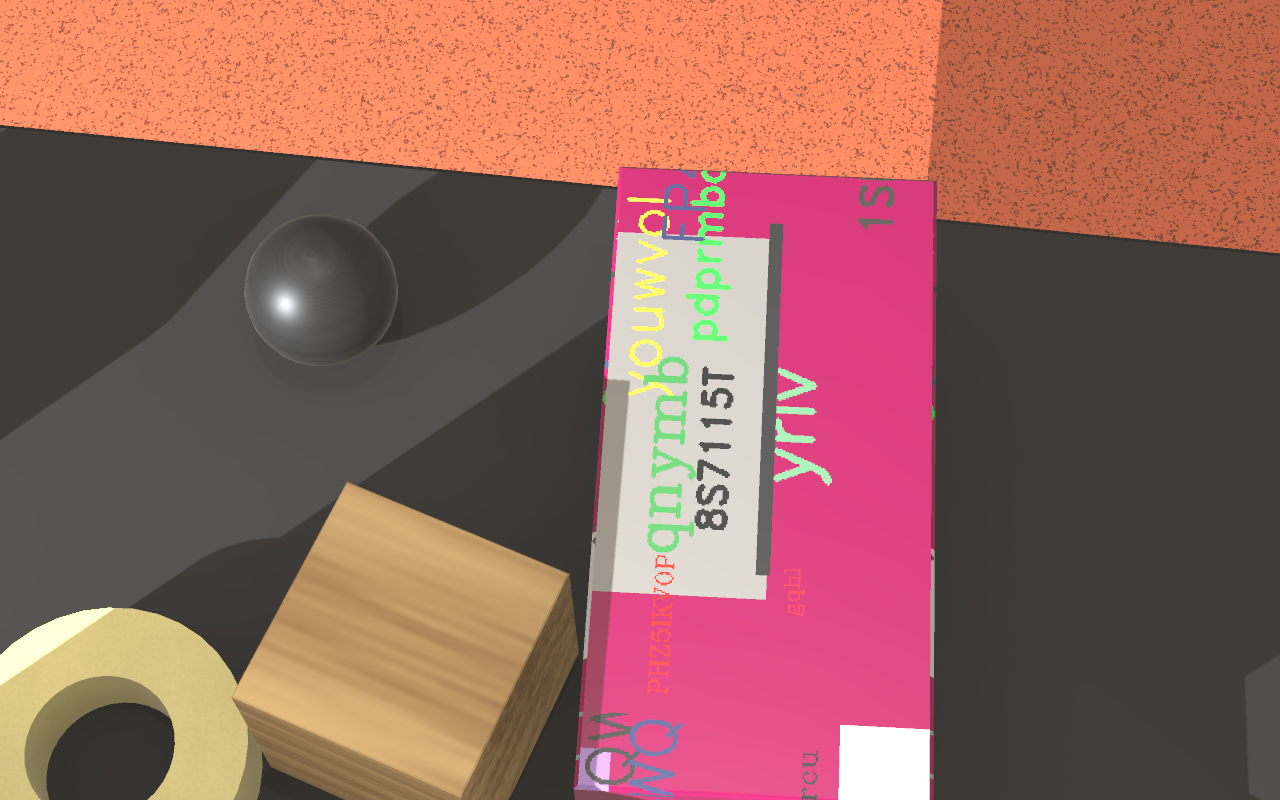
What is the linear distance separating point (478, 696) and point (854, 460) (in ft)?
0.29

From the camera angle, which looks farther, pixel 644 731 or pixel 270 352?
pixel 270 352

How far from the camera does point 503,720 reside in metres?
0.46

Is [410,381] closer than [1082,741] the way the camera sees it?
No

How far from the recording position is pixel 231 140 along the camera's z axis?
1.53 m

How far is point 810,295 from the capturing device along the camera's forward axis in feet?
1.54

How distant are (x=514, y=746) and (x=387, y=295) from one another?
0.365 ft

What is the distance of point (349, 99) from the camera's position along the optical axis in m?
1.54

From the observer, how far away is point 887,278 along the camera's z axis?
0.47m

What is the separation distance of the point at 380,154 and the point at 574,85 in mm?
138

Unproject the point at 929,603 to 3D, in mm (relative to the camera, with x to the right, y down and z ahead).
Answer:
(56, 39, 441)

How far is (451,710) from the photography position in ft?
1.50

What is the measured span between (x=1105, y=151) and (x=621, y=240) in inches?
43.02

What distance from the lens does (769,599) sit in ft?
1.45

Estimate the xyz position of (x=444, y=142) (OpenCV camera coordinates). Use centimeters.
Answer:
(-12.9, -17.1, 152.5)

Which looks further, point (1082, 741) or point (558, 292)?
point (558, 292)

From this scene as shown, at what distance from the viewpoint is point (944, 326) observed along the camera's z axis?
0.55 meters
